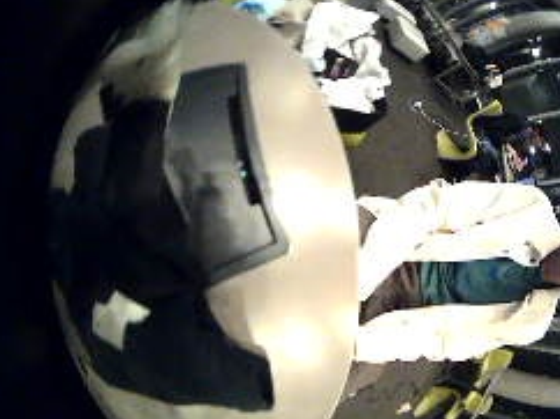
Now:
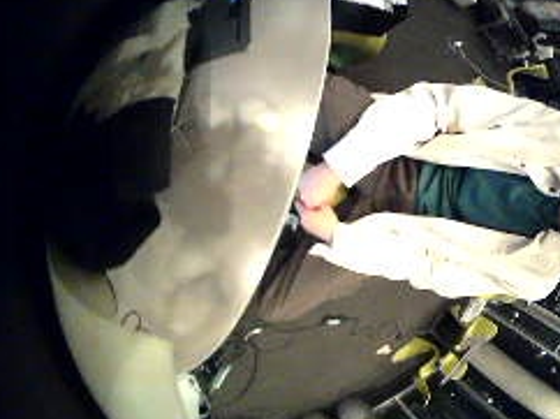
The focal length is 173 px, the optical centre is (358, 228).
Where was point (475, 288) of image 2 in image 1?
[482, 348]
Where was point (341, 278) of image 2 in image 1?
[365, 371]
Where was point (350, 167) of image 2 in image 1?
[364, 283]
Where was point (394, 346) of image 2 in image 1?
[413, 401]
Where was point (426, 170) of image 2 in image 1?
[425, 267]
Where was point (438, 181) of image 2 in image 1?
[436, 274]
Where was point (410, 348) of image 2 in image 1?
[430, 399]
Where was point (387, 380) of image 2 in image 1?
out of view
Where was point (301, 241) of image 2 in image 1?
hidden
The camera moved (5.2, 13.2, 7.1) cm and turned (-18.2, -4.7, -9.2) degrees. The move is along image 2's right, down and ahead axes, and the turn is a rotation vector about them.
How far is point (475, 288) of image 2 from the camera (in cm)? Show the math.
Match in image 1: (482, 348)
Lens distortion: too large to triangulate
Depth: about 37.3 cm
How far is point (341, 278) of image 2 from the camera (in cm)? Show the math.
Match in image 1: (365, 371)
Lens distortion: too large to triangulate
Depth: about 44.1 cm
